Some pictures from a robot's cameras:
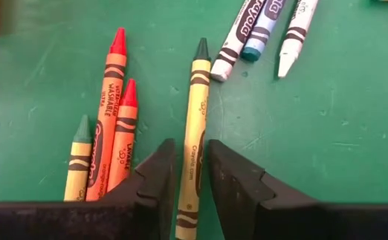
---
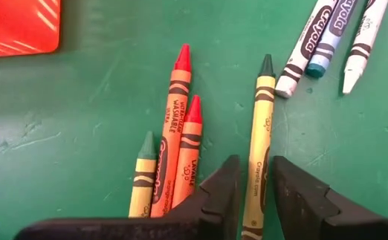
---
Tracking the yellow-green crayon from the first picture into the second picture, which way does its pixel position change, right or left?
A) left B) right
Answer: B)
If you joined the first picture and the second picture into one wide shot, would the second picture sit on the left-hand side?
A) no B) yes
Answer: B)
